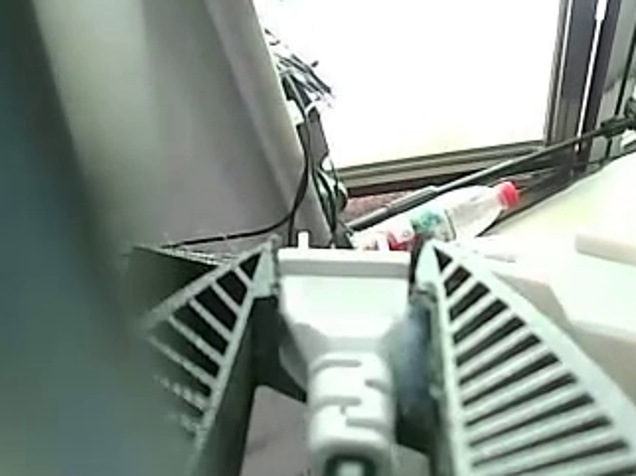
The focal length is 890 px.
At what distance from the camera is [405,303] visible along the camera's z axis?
0.129 m

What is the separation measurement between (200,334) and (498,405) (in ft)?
0.125

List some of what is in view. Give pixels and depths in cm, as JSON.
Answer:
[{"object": "white plug", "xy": [338, 354], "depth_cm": 12.2}]

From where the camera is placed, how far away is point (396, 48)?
3.608ft

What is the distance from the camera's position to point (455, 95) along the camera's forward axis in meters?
1.223

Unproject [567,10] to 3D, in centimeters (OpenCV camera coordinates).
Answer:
(31.4, -28.5, 109.2)

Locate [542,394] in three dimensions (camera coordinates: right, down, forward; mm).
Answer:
(24, 17, 98)

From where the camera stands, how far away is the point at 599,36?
3.751 feet

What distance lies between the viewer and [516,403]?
9.7 centimetres

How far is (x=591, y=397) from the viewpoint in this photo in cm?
9.6

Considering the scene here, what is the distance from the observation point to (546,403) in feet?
0.316

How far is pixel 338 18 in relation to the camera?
1024 mm
